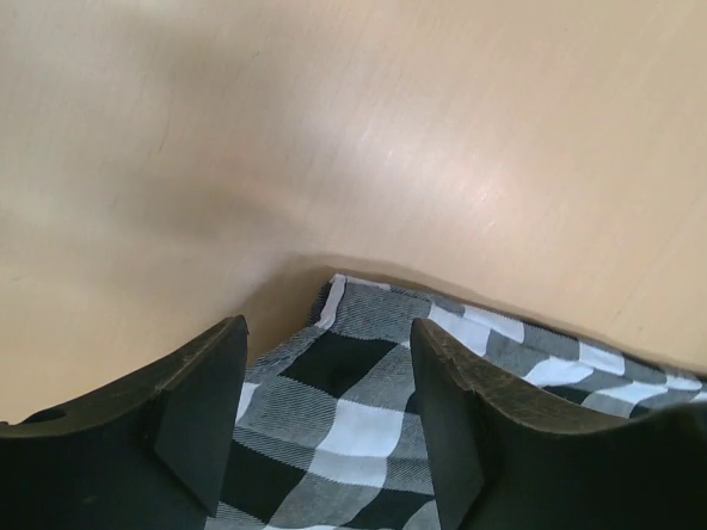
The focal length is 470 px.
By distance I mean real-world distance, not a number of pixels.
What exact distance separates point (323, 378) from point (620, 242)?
164 millimetres

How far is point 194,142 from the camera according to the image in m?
0.162

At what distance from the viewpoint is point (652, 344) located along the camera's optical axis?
0.272 metres

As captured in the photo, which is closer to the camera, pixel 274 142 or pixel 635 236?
pixel 274 142

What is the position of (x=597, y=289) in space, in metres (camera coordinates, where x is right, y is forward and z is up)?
(0.128, 0.244, -0.013)

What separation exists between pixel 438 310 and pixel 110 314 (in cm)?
13.6

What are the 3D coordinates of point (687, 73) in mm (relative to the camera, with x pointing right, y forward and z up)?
(149, 211, 86)

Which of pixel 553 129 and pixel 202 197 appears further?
pixel 553 129

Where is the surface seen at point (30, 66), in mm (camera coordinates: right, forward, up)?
(-99, 141, 61)

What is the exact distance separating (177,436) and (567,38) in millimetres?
199

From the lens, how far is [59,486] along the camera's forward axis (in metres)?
0.053

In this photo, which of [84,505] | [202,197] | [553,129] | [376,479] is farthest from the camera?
[376,479]

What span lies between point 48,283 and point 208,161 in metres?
0.073

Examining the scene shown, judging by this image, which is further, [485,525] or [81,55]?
[81,55]

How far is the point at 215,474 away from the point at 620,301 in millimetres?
229

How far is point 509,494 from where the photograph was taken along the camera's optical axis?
6.2cm

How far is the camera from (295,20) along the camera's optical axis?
157 millimetres

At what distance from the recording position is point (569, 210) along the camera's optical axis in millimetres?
220

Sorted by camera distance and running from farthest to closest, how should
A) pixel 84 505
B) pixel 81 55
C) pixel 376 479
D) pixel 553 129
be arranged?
pixel 376 479 > pixel 553 129 > pixel 81 55 > pixel 84 505

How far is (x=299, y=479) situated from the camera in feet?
0.721

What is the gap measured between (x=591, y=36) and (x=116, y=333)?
8.80 inches

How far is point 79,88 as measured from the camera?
0.147 metres

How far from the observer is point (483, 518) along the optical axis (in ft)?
0.244
